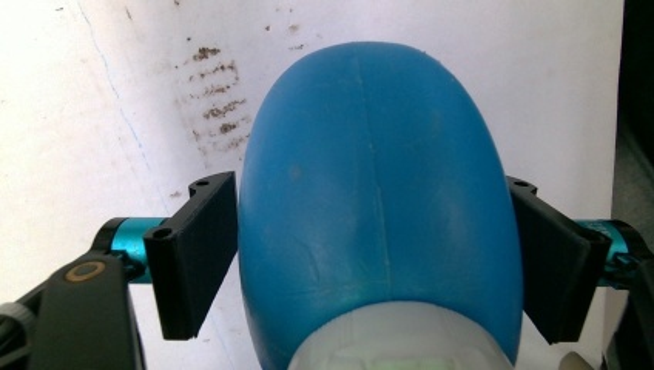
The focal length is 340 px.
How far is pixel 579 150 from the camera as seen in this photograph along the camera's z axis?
21.4 centimetres

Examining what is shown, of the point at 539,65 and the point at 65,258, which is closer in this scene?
the point at 539,65

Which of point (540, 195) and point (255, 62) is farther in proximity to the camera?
point (540, 195)

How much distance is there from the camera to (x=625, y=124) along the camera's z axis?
0.311 metres

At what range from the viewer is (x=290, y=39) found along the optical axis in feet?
0.636

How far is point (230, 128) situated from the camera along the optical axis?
0.693 ft

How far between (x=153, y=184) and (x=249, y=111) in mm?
84

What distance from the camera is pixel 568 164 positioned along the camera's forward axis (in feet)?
0.711

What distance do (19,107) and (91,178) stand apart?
5.8cm

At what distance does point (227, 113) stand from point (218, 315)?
15.6cm

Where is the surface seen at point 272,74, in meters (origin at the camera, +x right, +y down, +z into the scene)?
(-0.033, -0.066, 0.200)

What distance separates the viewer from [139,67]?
20.0cm

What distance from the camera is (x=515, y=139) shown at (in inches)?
8.34

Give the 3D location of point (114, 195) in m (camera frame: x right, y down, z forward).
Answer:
(-0.145, 0.007, 0.228)

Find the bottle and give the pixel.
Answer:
(370, 201)

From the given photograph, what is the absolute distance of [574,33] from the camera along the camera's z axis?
0.191 m

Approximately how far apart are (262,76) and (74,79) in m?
0.116

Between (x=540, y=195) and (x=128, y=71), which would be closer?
(x=128, y=71)
